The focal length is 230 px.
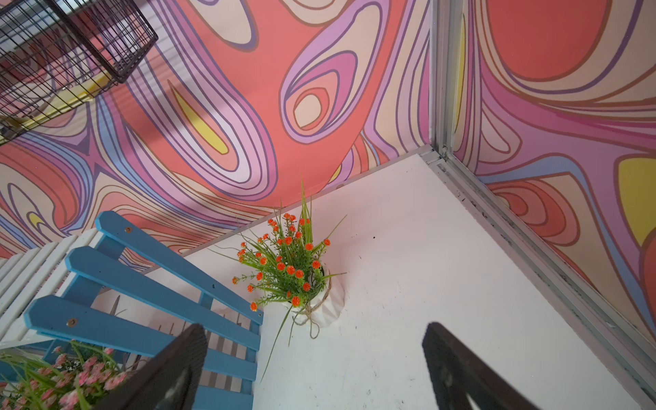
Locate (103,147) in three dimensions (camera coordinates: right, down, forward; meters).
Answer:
(-0.414, -0.103, 0.445)

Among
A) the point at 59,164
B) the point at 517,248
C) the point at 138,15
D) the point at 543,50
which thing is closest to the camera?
the point at 543,50

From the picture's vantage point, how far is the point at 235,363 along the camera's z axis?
0.332 meters

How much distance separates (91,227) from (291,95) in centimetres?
56.0

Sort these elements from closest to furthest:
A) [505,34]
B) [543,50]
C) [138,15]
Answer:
[543,50] → [505,34] → [138,15]

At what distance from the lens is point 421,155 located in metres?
0.550

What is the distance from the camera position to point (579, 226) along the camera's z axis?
0.304 m

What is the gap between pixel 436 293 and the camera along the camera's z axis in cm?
34.7

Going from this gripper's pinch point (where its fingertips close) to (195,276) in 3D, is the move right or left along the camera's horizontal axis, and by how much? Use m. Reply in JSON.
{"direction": "left", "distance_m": 0.160}

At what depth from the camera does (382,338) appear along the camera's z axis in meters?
0.337

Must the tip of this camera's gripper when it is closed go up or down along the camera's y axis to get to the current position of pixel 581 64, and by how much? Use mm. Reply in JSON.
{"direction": "up", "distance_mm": 185}

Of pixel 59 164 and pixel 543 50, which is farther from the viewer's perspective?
pixel 59 164

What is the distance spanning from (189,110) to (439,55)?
0.471 metres

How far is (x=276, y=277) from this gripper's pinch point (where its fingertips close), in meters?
0.225

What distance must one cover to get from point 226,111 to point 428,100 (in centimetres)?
42.1

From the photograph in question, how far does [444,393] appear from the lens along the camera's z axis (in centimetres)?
8.4

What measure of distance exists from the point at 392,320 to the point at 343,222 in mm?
202

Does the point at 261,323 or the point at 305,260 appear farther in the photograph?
the point at 261,323

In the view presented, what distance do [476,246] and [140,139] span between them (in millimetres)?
632

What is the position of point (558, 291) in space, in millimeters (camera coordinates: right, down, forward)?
(333, 112, 316)

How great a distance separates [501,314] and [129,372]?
18.74 inches

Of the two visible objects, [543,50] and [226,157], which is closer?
[543,50]

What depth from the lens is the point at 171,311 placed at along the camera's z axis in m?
0.258

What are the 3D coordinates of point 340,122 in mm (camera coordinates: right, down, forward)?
(50, -165, 493)

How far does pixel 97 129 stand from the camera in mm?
422

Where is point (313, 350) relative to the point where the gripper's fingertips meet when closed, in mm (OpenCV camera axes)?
(-7, 163, 266)

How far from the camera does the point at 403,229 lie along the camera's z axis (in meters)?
0.431
